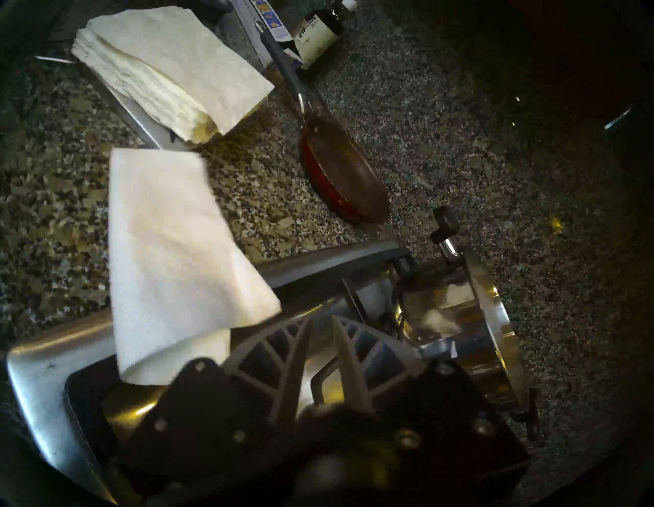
* **camera depth of the spot at pixel (446, 265):** 272mm
* **point-to-point distance the spot at pixel (319, 139)–the spot at pixel (96, 361):** 413mm
* **the spot at pixel (96, 361) distance to camera:** 107mm
* **viewer distance to the spot at pixel (486, 70):** 384mm
* **camera range to the spot at pixel (417, 207):** 498mm
* **the spot at pixel (500, 231) depth value:** 418mm
* **measured distance the spot at pixel (446, 265) to the spot at pixel (500, 231):** 239mm
* **the spot at pixel (406, 29) distance to camera:** 449mm
